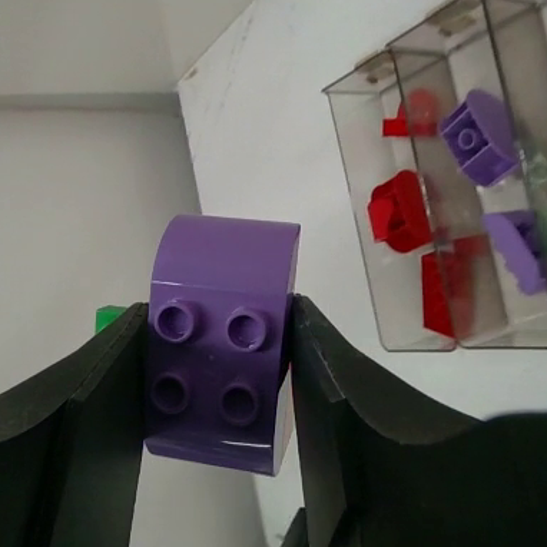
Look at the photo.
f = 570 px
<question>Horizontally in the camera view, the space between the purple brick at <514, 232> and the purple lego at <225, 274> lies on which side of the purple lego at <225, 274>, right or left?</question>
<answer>Right</answer>
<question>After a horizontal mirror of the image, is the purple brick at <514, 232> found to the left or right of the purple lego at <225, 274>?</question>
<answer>Left</answer>
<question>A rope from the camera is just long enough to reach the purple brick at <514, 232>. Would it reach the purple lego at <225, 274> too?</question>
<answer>Yes</answer>
